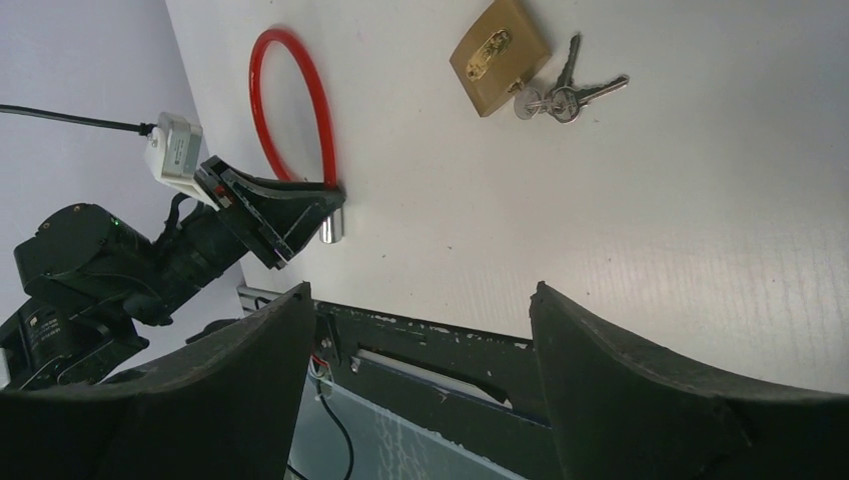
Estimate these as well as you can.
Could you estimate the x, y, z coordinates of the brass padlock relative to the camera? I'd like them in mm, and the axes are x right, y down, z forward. (43, -107, 246)
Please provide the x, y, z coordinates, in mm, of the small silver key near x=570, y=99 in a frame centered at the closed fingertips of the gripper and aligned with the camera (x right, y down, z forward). (80, -94, 87)
